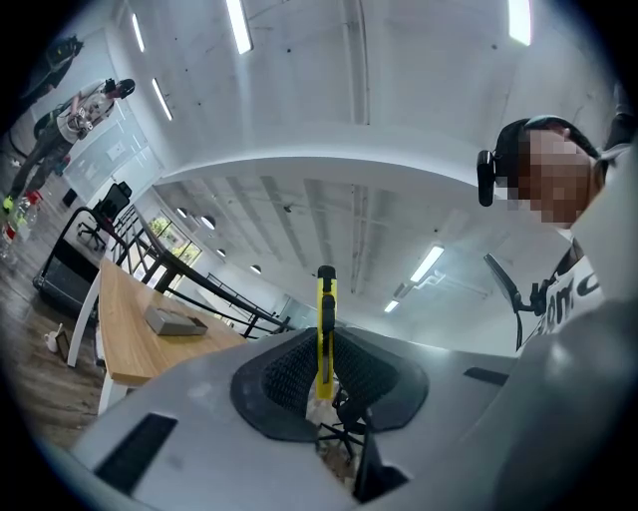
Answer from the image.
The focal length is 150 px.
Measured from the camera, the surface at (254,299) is 7.14 m away.
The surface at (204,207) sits 6.04 m from the camera.
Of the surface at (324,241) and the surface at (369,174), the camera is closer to the surface at (369,174).
